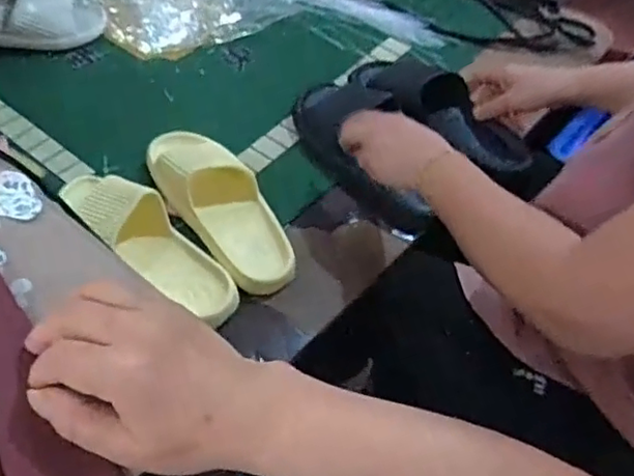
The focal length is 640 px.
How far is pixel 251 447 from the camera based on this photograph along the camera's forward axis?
309 millimetres

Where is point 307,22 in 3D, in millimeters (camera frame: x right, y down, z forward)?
(-23, -358, 1089)

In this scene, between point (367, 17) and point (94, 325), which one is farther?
point (367, 17)

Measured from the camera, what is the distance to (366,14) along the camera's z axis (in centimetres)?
111.9

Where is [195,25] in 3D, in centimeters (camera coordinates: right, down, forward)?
(-20.1, -34.4, 102.8)

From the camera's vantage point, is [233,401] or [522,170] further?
[522,170]

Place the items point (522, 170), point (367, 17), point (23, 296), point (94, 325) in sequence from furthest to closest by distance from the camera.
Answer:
point (367, 17) > point (522, 170) > point (23, 296) > point (94, 325)

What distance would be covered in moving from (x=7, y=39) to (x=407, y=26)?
2.105ft

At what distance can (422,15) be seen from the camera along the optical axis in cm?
112.7

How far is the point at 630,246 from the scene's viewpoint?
1.614 feet

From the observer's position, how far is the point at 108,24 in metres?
1.02

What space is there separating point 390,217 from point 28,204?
0.50m

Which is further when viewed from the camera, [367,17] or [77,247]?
[367,17]

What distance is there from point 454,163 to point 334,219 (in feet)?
0.65

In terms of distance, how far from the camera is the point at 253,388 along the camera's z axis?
0.32 meters

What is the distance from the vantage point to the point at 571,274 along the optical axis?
53.1cm

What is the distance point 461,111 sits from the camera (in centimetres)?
93.1

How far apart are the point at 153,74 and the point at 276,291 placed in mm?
457

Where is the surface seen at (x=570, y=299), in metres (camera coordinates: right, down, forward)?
(0.189, 0.047, 0.528)

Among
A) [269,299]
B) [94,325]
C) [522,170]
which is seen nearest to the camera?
[94,325]

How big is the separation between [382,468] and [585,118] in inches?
36.88

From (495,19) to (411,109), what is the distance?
1.125 feet

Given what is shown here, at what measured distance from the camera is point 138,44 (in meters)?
1.00
